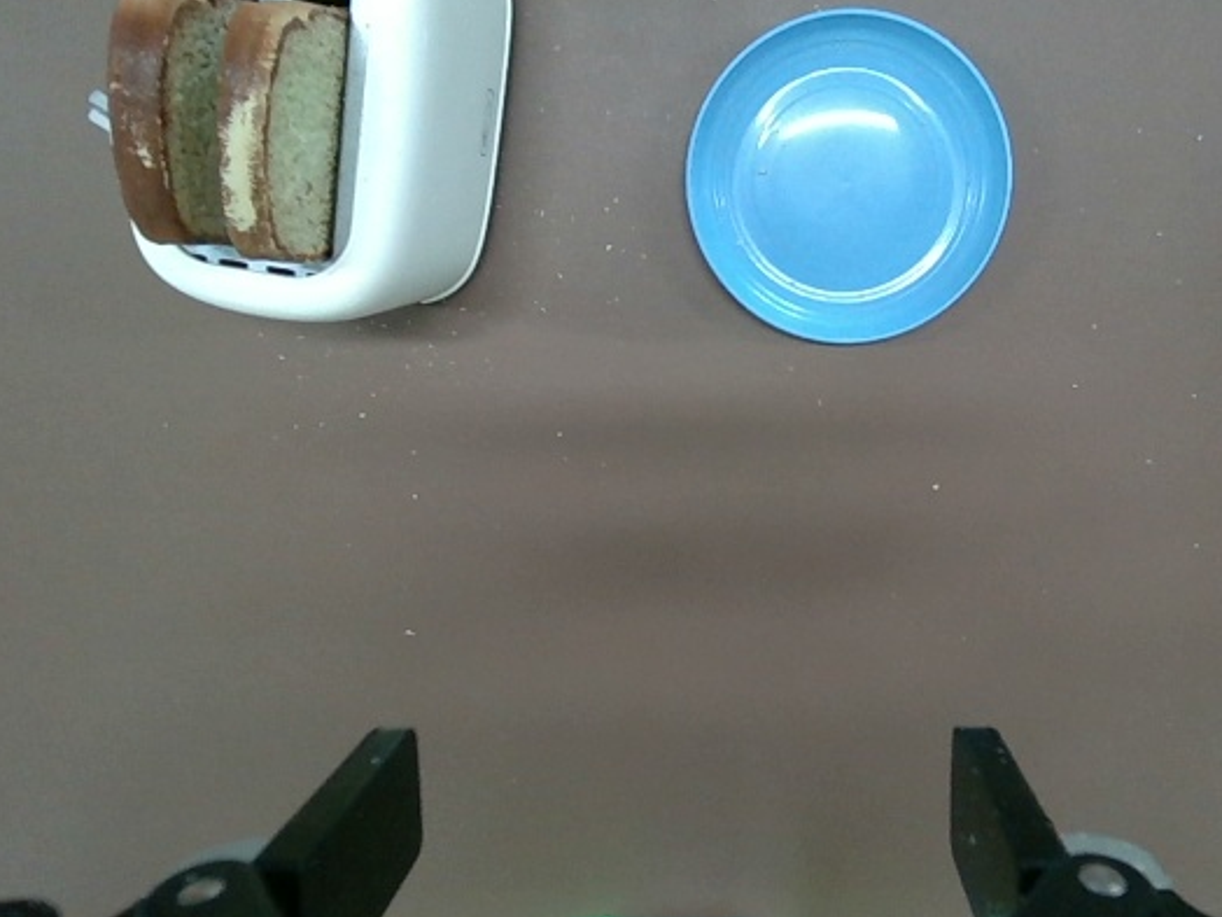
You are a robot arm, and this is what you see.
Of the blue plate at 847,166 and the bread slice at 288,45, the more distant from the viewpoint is the blue plate.
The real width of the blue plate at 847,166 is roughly 0.197 m.
